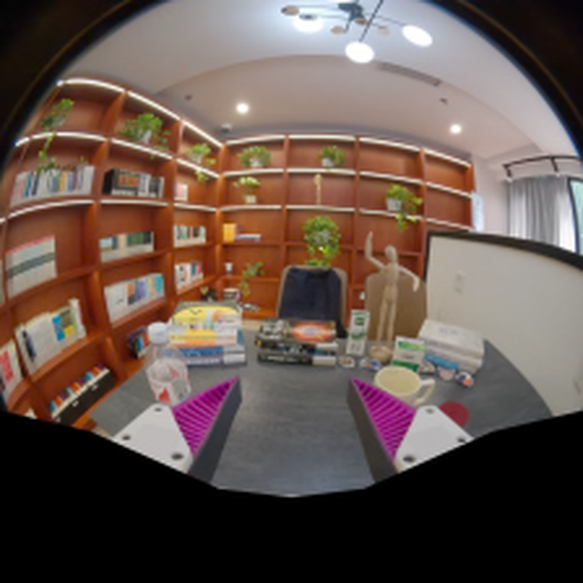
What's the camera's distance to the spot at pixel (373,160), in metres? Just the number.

2.24

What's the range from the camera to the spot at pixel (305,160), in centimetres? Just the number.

237

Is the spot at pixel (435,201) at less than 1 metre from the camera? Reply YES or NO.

NO

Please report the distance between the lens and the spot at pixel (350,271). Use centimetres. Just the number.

255

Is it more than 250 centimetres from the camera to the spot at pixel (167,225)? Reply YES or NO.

NO

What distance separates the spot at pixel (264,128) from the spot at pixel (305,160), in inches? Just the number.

26

